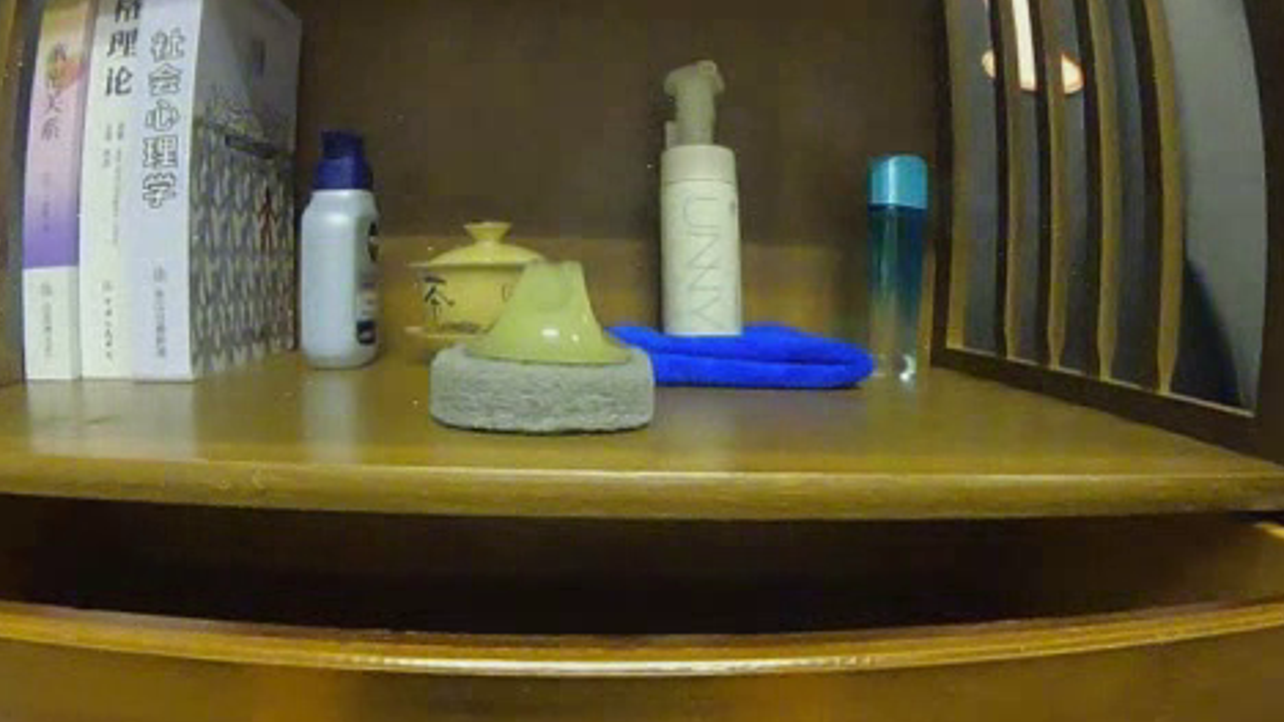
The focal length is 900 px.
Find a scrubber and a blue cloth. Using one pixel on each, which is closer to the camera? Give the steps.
Scrubber: pixel (547, 377), depth ≈ 28.7 cm
Blue cloth: pixel (766, 358), depth ≈ 41.1 cm
Compare the depths: 28.7 < 41.1
Answer: scrubber
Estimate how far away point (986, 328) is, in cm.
50.0
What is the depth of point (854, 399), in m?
0.373
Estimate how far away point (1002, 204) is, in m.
0.447
